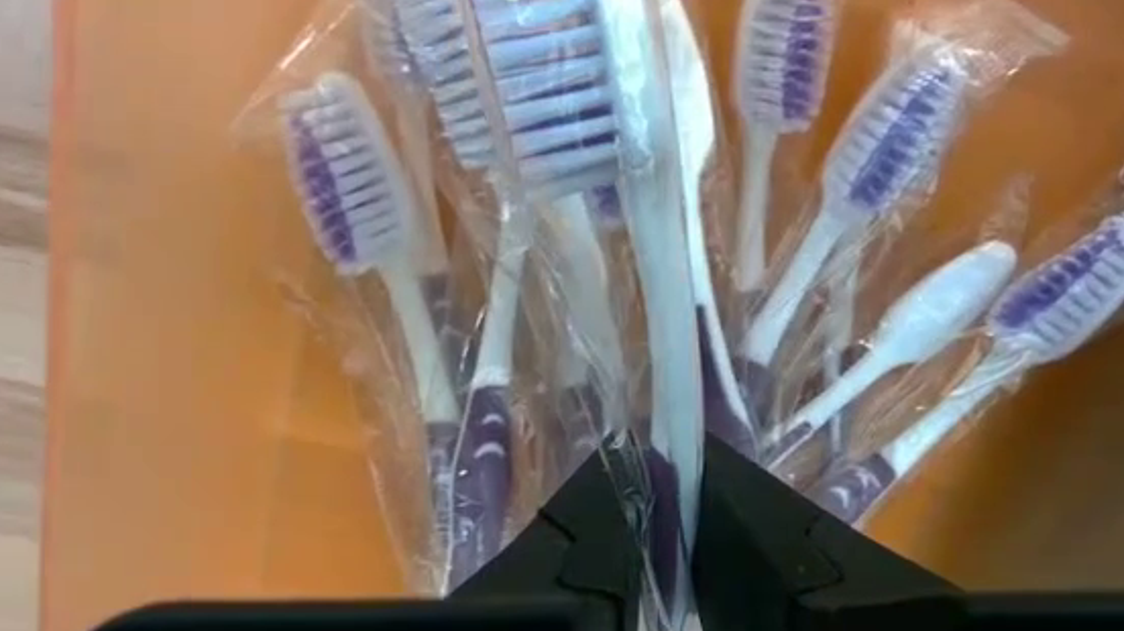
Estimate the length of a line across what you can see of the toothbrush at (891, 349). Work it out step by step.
True size: about 6.1 cm
Opposite edges: (772, 452), (1010, 248)
Size in pixels = sqrt((1010 - 772)^2 + (452 - 248)^2) = 313 px
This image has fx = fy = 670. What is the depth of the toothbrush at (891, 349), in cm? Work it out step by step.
Distance = focal length * true size / size in pixels = 670 * 6.1 / 313 = 13.1 cm
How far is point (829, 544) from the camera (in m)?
0.07
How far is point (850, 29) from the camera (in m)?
0.12
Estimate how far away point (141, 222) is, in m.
0.13
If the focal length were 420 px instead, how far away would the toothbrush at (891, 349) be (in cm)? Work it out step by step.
Distance = focal length * true size / size in pixels = 420 * 6.1 / 313 = 8.2 cm
